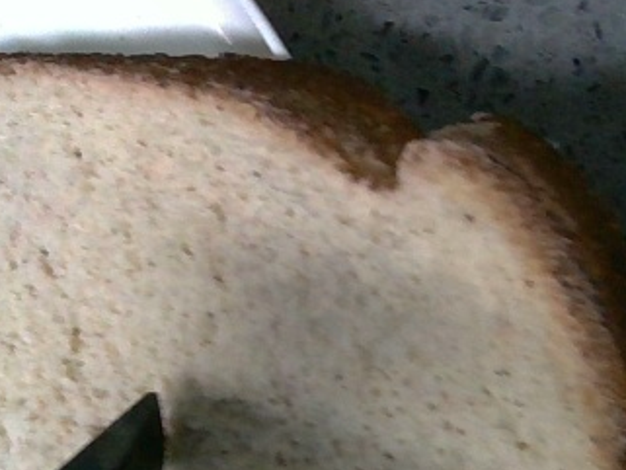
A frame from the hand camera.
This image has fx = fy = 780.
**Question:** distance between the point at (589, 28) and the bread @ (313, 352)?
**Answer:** 57 mm.

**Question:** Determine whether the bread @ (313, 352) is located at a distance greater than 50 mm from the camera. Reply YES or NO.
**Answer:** YES.

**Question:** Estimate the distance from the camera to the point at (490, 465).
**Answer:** 77 mm.

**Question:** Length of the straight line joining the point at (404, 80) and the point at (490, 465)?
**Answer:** 60 mm.

